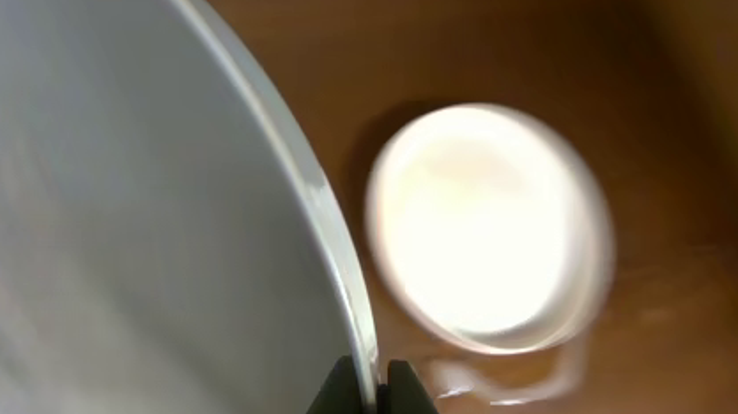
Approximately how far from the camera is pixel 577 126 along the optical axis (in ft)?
1.723

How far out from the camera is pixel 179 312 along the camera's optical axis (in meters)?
0.114

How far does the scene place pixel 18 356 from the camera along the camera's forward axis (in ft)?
0.432

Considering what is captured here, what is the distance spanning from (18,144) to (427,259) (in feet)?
1.073

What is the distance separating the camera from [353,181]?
1.396 feet

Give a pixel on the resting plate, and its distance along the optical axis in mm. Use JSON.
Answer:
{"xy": [112, 197], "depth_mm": 111}

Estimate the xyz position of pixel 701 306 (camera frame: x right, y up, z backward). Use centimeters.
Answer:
(28.9, -8.6, -49.9)

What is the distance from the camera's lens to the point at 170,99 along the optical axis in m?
0.099

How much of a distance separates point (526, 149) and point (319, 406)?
1.402ft

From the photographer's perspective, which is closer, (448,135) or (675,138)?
(448,135)

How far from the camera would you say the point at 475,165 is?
46.0 centimetres

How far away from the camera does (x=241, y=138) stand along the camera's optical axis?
0.096 meters

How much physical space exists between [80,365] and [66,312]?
13 mm

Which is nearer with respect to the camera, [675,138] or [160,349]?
[160,349]

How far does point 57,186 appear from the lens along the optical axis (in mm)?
113

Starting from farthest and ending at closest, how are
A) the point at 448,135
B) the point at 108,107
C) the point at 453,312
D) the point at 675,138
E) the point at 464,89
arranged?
1. the point at 675,138
2. the point at 464,89
3. the point at 448,135
4. the point at 453,312
5. the point at 108,107

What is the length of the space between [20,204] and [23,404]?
51 millimetres

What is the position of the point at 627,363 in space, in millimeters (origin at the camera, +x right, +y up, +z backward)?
(202, -122, -452)
